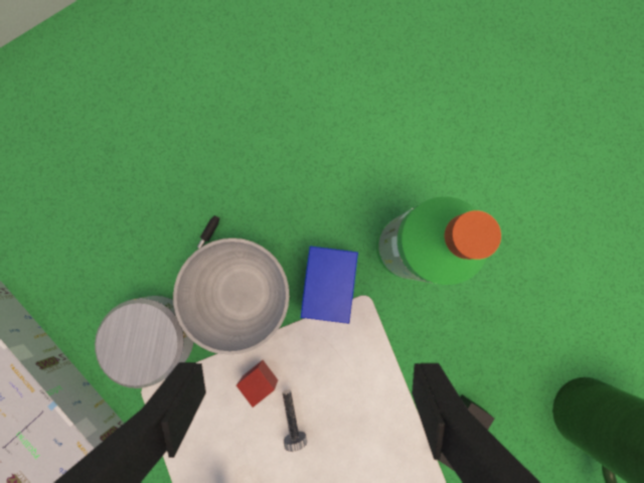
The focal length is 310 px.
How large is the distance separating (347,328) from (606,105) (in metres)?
0.391

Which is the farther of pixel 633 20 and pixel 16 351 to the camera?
pixel 633 20

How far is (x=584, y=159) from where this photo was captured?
354 mm

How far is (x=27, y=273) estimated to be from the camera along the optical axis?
339 millimetres

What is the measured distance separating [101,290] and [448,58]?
18.39 inches

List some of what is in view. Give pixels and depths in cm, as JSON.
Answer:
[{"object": "bottle", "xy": [439, 242], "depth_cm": 21.3}, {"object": "mug", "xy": [603, 426], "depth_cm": 27.9}, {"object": "can", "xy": [141, 342], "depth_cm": 29.8}, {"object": "bowl", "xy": [230, 296], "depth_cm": 33.3}, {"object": "block", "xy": [329, 285], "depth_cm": 29.6}, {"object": "plug", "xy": [208, 230], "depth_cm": 33.4}]

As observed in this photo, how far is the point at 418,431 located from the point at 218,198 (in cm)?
32.8

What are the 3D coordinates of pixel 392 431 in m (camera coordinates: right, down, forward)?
(0.075, 0.200, 0.329)

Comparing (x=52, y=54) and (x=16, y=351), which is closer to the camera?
(x=16, y=351)

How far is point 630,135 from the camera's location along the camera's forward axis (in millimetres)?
357

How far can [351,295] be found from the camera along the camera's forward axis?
0.296 metres

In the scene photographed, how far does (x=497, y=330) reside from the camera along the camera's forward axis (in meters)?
0.340

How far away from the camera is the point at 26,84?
0.353m

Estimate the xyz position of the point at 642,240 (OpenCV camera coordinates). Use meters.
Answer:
(0.358, -0.001, 0.349)

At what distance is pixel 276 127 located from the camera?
0.353m

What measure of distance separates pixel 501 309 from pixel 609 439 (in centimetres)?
13.1

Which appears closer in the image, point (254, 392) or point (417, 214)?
point (417, 214)

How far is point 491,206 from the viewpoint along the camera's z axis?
0.350m
